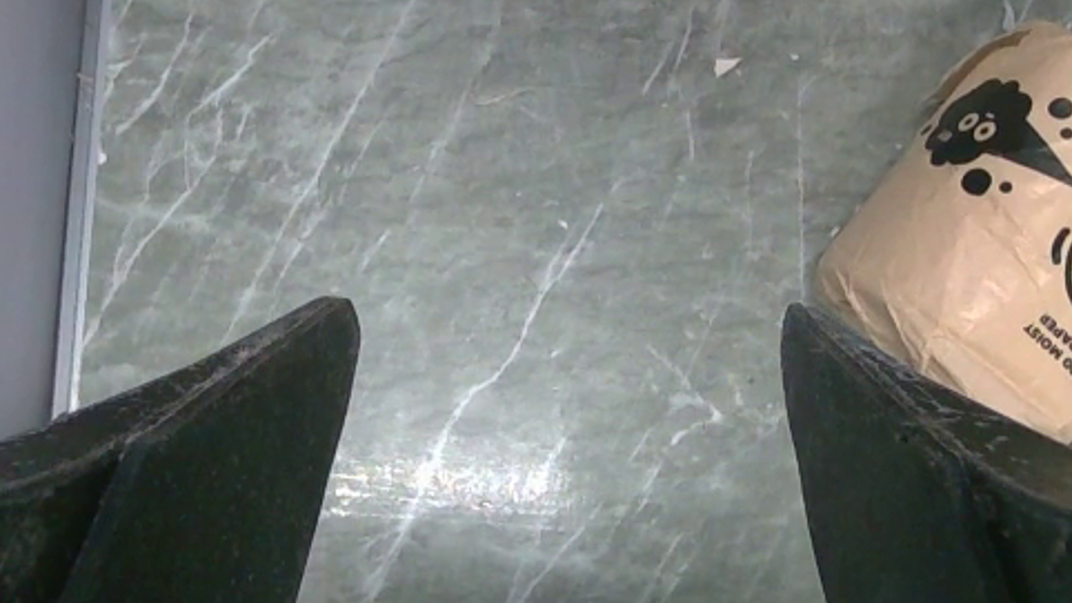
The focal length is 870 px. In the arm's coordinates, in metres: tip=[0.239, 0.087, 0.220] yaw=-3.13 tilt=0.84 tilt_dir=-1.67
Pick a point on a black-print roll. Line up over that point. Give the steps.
Black-print roll: pixel (1048, 245)
Where the gripper would land: (552, 244)
Error right in the image: about 0.154 m
Error up in the image: about 0.004 m
Image right, in the arm's axes = (cos(yaw), sin(yaw)) = (cos(-3.13), sin(-3.13)) = (-1.000, -0.012)
Image up, in the arm's axes = (-sin(yaw), cos(yaw)) = (0.012, -1.000)
Move = error right * image right + error up * image up = 0.154 * (-1.000, -0.012) + 0.004 * (0.012, -1.000) = (-0.154, -0.006) m
Goal = tip + move = (0.239, 0.087) + (-0.154, -0.006) = (0.085, 0.081) m
Distance to move = sqrt((-0.154)^2 + (-0.006)^2) = 0.154 m
Lined up before moving (within 0.02 m)? 0.154 >= 0.02, so no
